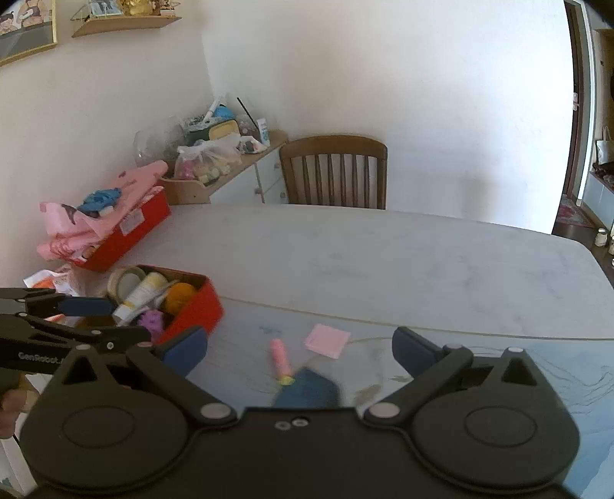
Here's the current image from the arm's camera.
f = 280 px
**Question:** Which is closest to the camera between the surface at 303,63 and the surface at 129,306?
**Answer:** The surface at 129,306 is nearer the lens.

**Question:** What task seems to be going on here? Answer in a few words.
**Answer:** Handling small items on a table

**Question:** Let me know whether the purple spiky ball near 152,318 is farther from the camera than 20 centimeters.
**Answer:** Yes

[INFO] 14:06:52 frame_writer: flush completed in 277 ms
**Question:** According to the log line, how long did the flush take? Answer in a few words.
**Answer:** 277 ms

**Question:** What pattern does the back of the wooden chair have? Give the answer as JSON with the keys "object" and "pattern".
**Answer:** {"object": "wooden chair back", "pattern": "vertical slats"}

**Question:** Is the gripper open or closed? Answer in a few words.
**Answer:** It is open

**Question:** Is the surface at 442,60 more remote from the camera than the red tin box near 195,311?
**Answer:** Yes

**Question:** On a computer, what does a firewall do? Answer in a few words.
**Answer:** Filters network traffic

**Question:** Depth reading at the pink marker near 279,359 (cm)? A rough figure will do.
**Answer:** It's roughly 31 centimeters from the lens.

